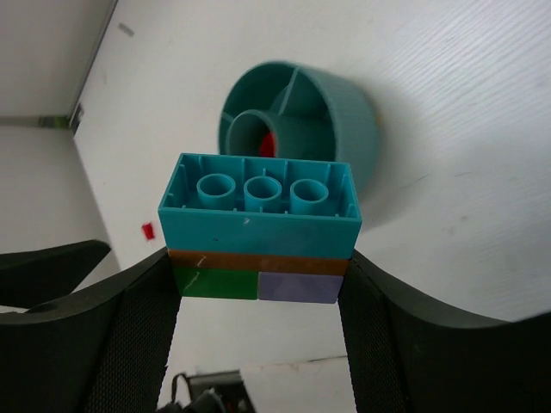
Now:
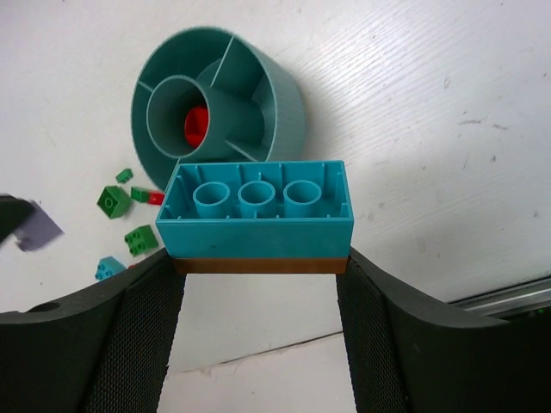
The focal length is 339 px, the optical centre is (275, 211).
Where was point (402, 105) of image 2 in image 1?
[485, 110]
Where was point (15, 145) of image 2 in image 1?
[141, 164]
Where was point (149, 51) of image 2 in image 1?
[236, 76]
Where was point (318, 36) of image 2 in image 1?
[389, 45]
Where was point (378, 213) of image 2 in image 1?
[460, 227]
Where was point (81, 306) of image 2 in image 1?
on the gripper
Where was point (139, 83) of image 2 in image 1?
[223, 116]
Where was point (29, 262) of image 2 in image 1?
hidden
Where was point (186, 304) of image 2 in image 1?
[276, 304]
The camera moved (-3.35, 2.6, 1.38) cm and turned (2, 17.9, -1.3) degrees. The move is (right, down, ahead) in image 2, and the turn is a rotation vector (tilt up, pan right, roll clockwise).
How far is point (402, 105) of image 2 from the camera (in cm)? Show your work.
Same point in image 1: (485, 110)
Lens distortion: small
Corrected for the turn = (485, 110) rotated by (-2, -17.9, 1.3) degrees = (359, 138)
Disparity in x = 359 - 402 = -43 px
Pixels from centre = 359 - 275 = 84 px
Depth = (focal length * move right - pixels from centre * move ahead) / disparity = (339 * (-3.35) - 84 * 1.38) / (-43) = (-1135.65 - 115.92) / (-43) = -1251.57 / (-43) = 29.1 cm
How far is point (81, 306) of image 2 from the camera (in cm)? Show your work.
Same point in image 1: it moves with the camera, so can't triangulate
Depth: about 7.7 cm
